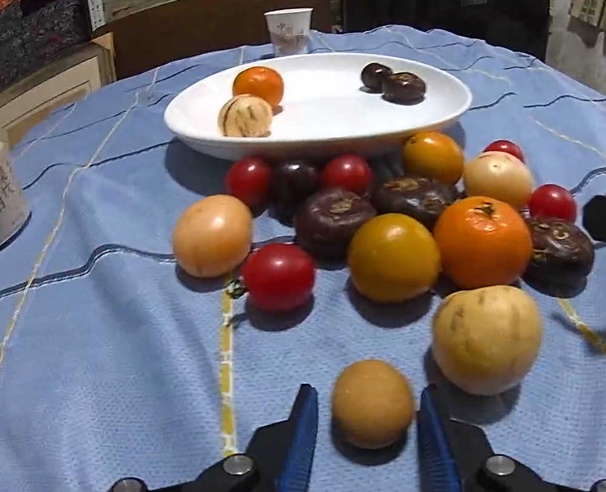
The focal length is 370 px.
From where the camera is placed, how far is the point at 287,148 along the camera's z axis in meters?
0.208

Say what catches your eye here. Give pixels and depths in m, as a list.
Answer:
- small tan fruit (373, 404): 0.099 m
- blue tablecloth (70, 365): 0.146 m
- larger pale fruit (486, 338): 0.098 m

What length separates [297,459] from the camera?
3.19 inches

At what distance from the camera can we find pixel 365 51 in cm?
56.5

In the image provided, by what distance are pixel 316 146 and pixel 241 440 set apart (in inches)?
6.10

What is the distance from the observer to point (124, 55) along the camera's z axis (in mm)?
1140

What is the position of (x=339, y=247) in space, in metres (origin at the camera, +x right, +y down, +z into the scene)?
(0.017, 0.001, 0.171)

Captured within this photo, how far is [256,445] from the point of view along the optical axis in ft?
0.277

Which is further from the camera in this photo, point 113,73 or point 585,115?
point 113,73

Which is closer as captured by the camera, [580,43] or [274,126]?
[274,126]

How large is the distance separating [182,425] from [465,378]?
10.0cm

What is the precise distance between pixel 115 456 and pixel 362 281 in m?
0.120

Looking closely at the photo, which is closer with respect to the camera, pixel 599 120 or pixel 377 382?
pixel 377 382

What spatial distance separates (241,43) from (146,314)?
1.345 meters

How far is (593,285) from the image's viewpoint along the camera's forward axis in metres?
0.147

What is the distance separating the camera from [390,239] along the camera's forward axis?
0.460 ft

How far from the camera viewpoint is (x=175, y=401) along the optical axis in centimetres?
12.6

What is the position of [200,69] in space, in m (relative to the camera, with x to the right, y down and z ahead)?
(-0.176, -0.292, 0.550)
